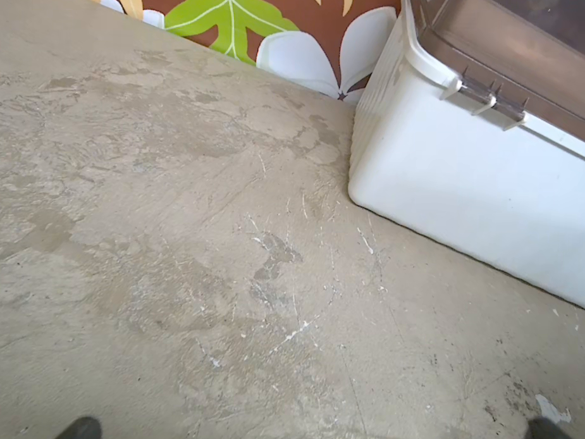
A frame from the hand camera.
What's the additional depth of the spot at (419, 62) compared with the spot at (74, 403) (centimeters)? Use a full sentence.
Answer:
The camera's distance to the spot at (419, 62) is greater than its distance to the spot at (74, 403) by 7.9 centimetres.
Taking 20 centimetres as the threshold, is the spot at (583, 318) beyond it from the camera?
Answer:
yes
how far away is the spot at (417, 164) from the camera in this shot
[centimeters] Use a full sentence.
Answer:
As far as I can tell, the spot at (417, 164) is 32.6 centimetres from the camera.
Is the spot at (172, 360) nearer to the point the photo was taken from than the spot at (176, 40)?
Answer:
yes
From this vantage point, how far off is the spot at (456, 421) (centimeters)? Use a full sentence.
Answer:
The distance from the camera to the spot at (456, 421) is 26.8 centimetres.
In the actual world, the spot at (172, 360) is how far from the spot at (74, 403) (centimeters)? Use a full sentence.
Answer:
The Euclidean distance from the spot at (172, 360) to the spot at (74, 403) measures 4.6 centimetres.
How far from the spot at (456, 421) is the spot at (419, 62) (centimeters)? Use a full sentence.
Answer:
Between the spot at (419, 62) and the spot at (456, 421), the distance is 21.8 centimetres.
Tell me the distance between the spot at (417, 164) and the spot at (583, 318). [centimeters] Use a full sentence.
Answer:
The spot at (583, 318) lies at a distance from the spot at (417, 164) of about 23.2 centimetres.
